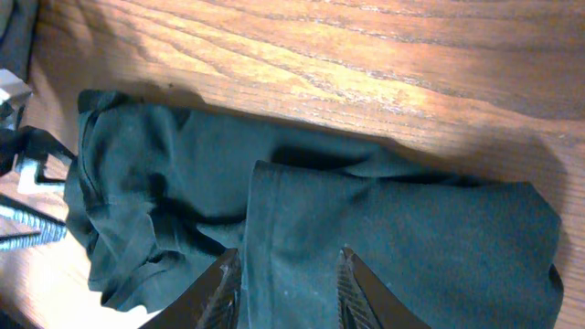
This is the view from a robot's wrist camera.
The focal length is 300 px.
Do the fingers need to come up or go down in the wrist cam's view to aim at the dark garment at pixel column 16, row 37?
Answer: Up
Are my fingertips within 9 cm of the black cloth at pixel column 194, row 182? Reply YES or NO.
Answer: NO
Is it a move to the right to line the TCP up with the dark garment at pixel column 16, row 37? Reply YES or NO.
Answer: NO
Along the approach direction, how far is the dark garment at pixel column 16, row 37 past the fingertips?
Answer: 28.4 cm
